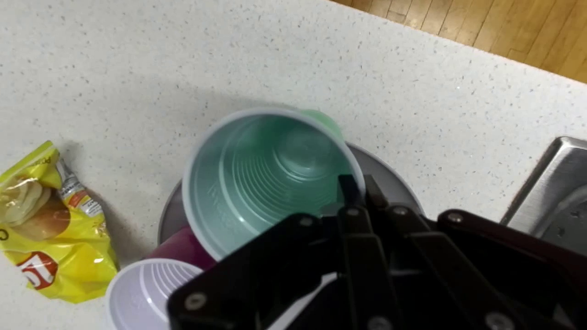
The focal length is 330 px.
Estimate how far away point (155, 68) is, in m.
0.285
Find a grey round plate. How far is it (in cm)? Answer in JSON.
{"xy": [398, 193], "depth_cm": 30.8}
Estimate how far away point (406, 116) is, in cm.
28.9
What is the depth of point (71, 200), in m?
0.304
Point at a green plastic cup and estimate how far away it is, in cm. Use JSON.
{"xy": [266, 166], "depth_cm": 23.7}
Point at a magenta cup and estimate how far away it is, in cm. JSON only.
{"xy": [182, 249], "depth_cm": 22.7}
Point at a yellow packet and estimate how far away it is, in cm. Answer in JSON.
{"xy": [53, 233], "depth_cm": 29.0}
